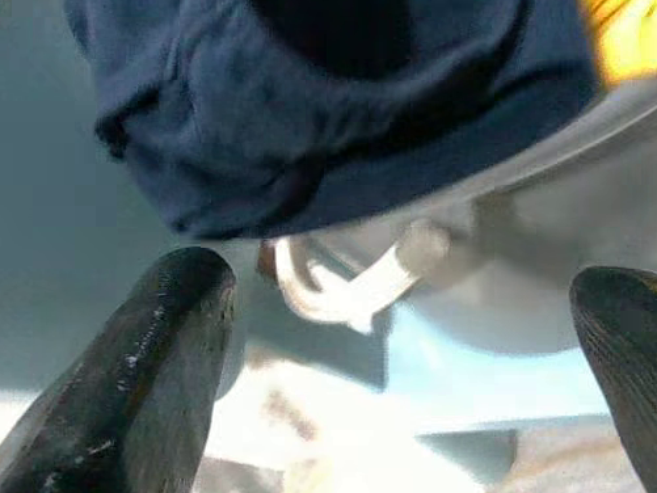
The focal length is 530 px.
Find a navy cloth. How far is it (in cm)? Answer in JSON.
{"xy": [401, 100], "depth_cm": 13.4}
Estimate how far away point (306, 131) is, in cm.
14.3
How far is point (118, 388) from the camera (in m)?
0.06
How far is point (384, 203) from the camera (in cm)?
17.3
